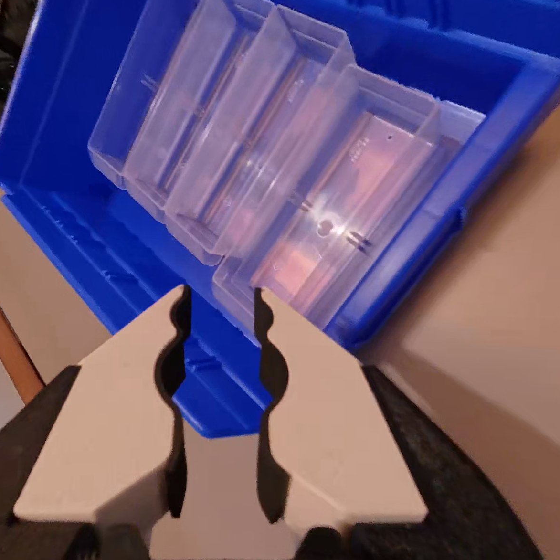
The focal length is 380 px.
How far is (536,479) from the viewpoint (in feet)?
0.658

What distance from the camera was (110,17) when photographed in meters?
0.303

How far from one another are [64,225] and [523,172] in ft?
0.952

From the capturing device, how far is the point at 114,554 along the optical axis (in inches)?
1.92

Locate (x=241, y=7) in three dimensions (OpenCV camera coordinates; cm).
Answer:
(-3.2, -18.2, 29.3)

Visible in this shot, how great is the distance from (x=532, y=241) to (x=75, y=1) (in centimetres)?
33.0

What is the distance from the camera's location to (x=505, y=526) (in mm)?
63

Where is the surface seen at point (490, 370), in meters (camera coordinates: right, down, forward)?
(0.107, 0.051, 0.217)

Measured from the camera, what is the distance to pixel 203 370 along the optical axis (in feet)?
0.703

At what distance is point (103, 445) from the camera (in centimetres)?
6.6

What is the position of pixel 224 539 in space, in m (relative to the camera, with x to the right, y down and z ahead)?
(-0.044, 0.202, 0.267)

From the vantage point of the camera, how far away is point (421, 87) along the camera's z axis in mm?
251

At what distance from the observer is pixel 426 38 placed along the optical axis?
211 mm

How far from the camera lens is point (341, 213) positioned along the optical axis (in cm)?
26.2
